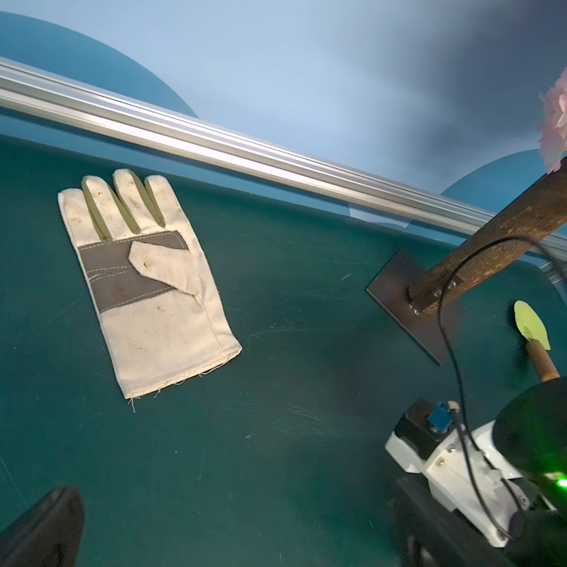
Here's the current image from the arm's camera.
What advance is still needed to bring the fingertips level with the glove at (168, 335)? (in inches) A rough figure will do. 8 in
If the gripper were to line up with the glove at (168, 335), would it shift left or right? Left
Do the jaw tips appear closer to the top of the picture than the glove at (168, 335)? No
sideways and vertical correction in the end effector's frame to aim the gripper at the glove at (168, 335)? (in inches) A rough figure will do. 3 in to the left / 3 in down
